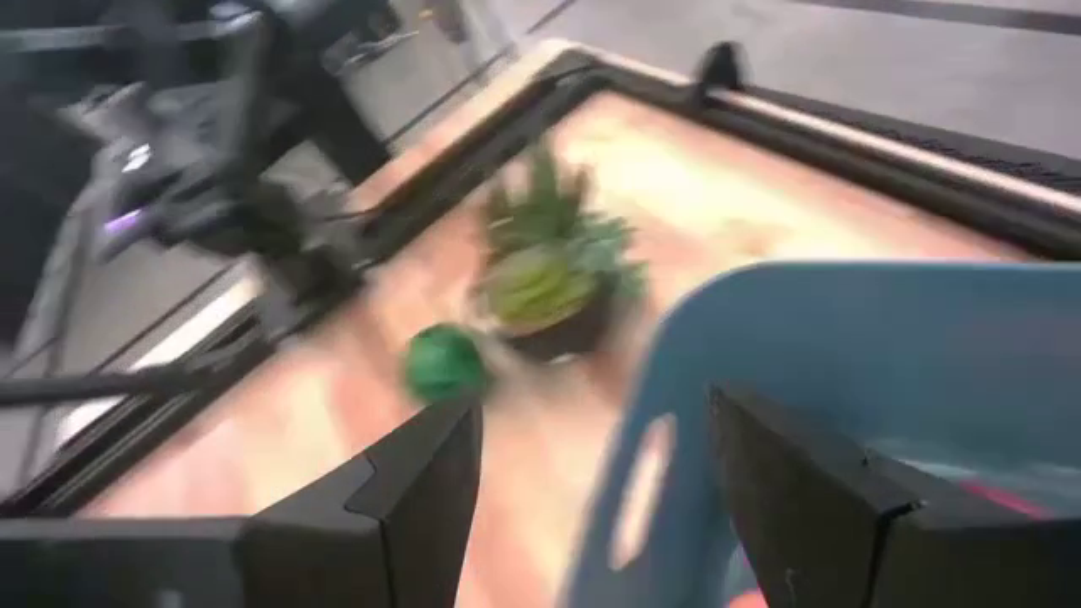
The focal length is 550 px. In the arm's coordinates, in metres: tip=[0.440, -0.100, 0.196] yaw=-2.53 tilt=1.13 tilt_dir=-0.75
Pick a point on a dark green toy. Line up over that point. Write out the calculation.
Dark green toy: pixel (445, 370)
Spot straight below the gripper: below the image
Error right in the image: about -0.151 m
Error up in the image: about 0.152 m
Image right, in the arm's axes = (cos(yaw), sin(yaw)) = (cos(-2.53), sin(-2.53)) = (-0.819, -0.574)
Image up, in the arm's axes = (-sin(yaw), cos(yaw)) = (0.574, -0.819)
Move = error right * image right + error up * image up = -0.151 * (-0.819, -0.574) + 0.152 * (0.574, -0.819) = (0.211, -0.038) m
New position = tip + move = (0.440, -0.100) + (0.211, -0.038) = (0.651, -0.138) m
Length of the move = sqrt(0.211^2 + (-0.038)^2) = 0.214 m
Already lined up (within 0.02 m)? 0.214 >= 0.02, so no
